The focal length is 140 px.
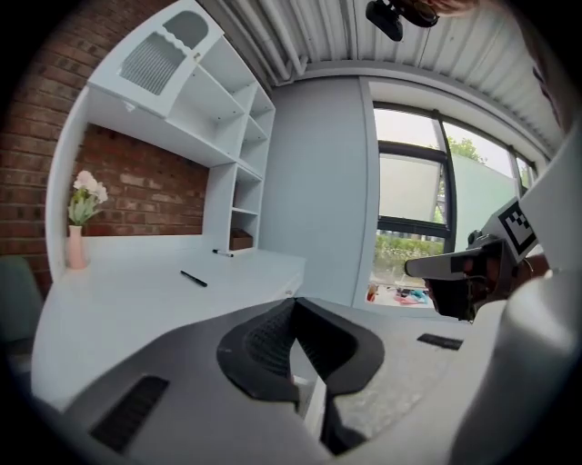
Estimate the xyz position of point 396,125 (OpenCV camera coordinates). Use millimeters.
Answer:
(1226, -1234, 1142)

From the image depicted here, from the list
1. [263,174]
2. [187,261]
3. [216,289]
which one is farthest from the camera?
[263,174]

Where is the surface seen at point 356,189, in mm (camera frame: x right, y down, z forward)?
(516, -336, 1032)

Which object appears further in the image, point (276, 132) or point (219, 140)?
point (276, 132)

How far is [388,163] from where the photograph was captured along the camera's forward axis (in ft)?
3.947

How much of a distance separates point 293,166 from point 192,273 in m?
1.121

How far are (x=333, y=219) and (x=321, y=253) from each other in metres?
0.296

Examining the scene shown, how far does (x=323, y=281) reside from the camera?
1.091m

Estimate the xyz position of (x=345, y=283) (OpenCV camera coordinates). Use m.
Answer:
(0.431, 0.434, 1.042)

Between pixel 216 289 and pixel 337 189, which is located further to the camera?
pixel 337 189

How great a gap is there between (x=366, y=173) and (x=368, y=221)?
15.86 inches

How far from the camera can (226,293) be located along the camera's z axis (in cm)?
32.4

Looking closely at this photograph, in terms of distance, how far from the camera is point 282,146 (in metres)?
1.208

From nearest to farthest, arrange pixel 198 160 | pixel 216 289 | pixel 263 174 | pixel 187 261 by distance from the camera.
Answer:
1. pixel 216 289
2. pixel 187 261
3. pixel 198 160
4. pixel 263 174

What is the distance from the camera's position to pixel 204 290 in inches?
12.38

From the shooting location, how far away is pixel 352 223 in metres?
1.038

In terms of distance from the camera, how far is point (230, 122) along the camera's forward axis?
67.6 centimetres

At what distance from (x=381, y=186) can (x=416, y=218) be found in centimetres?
49.4

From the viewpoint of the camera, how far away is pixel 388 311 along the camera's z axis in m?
0.914

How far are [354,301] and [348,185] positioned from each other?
0.955 metres

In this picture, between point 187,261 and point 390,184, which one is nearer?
point 187,261

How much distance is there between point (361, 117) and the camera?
101.1 cm

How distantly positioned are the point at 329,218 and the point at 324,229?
99 millimetres
